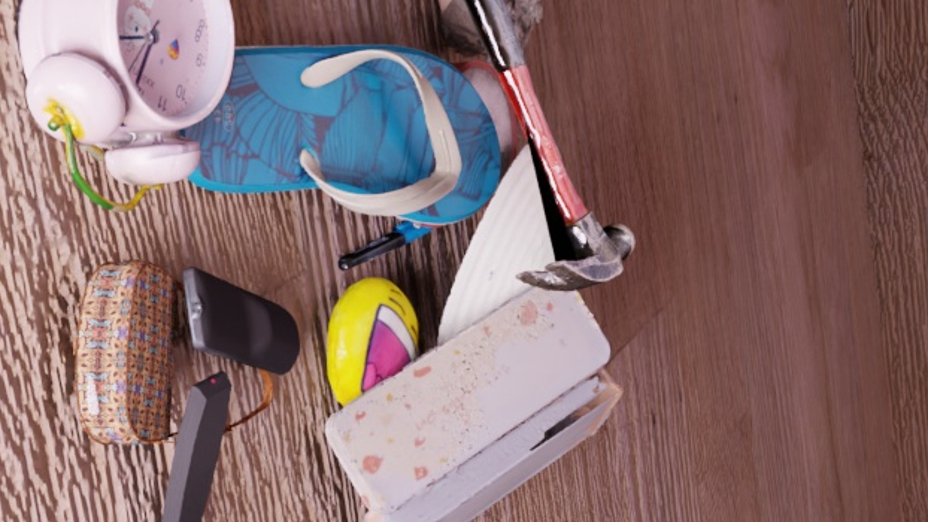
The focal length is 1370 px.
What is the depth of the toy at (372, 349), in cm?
92.8
